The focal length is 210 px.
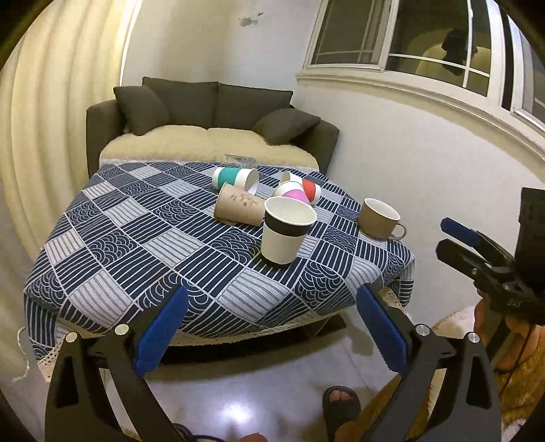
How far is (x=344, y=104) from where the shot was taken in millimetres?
1000

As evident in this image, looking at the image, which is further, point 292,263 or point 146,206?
point 146,206

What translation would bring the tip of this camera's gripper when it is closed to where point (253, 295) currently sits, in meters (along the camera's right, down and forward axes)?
(-0.026, 0.056, 0.141)

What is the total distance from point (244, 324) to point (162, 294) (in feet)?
0.404

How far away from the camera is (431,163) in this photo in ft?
2.001

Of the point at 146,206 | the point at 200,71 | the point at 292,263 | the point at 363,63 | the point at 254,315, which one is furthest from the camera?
the point at 200,71

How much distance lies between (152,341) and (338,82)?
1.395 m

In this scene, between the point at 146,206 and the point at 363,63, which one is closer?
the point at 146,206

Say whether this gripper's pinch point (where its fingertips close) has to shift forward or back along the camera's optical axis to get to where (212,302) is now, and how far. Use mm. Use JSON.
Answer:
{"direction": "forward", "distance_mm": 118}

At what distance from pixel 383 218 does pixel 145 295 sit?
466 mm

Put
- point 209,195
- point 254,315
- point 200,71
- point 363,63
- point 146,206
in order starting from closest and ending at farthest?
point 254,315 < point 146,206 < point 209,195 < point 363,63 < point 200,71

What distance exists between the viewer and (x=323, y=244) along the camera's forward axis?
393 mm

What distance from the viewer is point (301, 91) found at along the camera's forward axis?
4.518 feet

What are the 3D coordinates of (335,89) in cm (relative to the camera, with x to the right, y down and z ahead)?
(37.4, -84.3, 104.6)

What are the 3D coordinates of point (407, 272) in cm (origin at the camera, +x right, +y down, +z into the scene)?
(33.8, 11.4, 44.8)

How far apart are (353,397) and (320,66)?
178.9cm

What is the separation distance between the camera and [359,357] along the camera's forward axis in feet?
1.975

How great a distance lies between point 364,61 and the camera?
0.800 m

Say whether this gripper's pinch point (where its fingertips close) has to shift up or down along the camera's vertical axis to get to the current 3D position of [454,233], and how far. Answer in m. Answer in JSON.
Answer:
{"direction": "up", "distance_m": 0.027}

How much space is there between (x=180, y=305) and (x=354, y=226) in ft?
1.526

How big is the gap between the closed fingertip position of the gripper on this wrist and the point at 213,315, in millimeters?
163

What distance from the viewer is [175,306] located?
0.308 ft

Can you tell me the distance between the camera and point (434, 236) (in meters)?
0.629

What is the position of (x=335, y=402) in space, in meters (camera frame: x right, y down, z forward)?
(0.180, 0.511, 0.434)

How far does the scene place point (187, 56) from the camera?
102.7 cm

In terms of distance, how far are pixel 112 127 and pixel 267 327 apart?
1.098m

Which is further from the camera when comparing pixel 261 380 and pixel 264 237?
pixel 261 380
